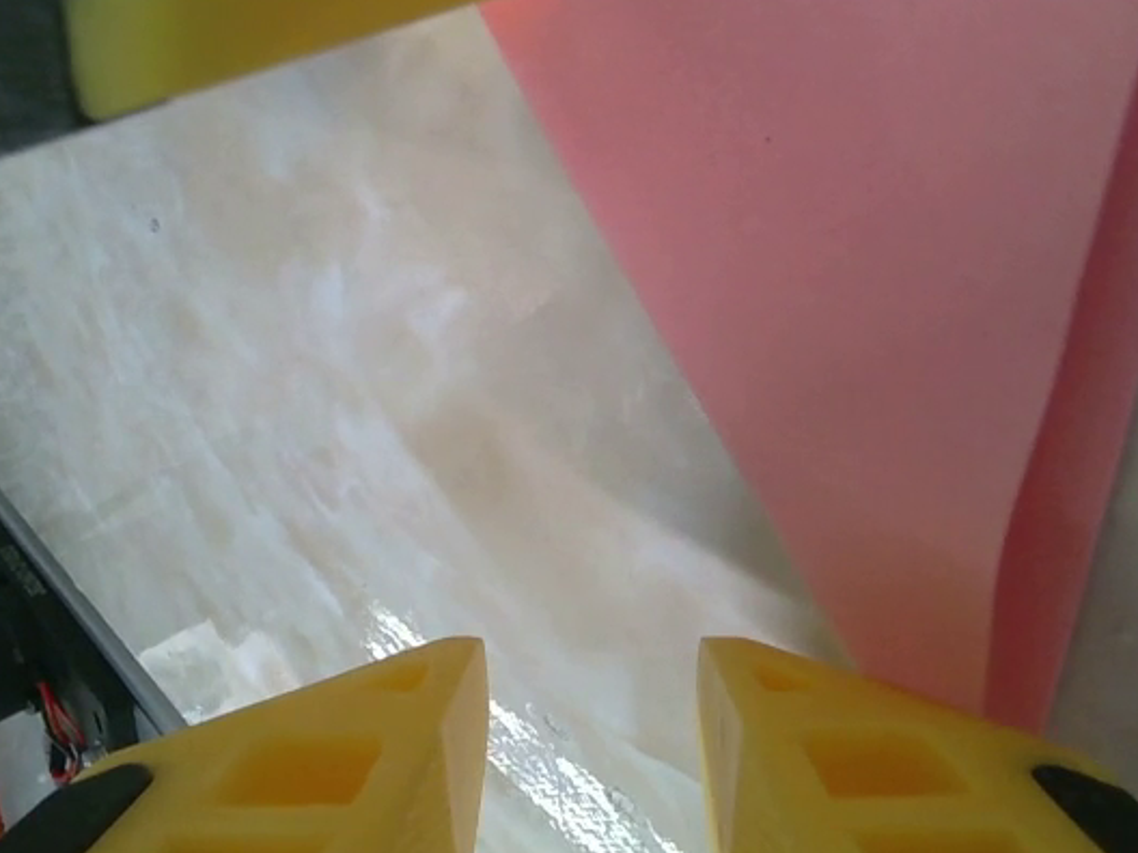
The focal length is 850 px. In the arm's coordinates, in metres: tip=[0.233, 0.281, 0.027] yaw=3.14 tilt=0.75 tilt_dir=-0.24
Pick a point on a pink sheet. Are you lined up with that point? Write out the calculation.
Pink sheet: at (873, 89)
Going straight down, the gripper lands at: (688, 607)
Error right in the image ≈ 0.020 m
Error up in the image ≈ 0.061 m
Image right, in the arm's axes = (cos(yaw), sin(yaw)) = (cos(3.14), sin(3.14)) = (-1.000, 0.002)
Image up, in the arm's axes = (-sin(yaw), cos(yaw)) = (-0.002, -1.000)
Move = error right · image right + error up · image up = 0.020 · (-1.000, 0.002) + 0.061 · (-0.002, -1.000) = (-0.020, -0.061) m
Target = tip + move = (0.233, 0.281) + (-0.020, -0.061) = (0.213, 0.220) m
Distance to move = √((-0.020)² + (-0.061)²) = 0.064 m
Lined up (within 0.02 m)? 0.064 ≥ 0.02, so no
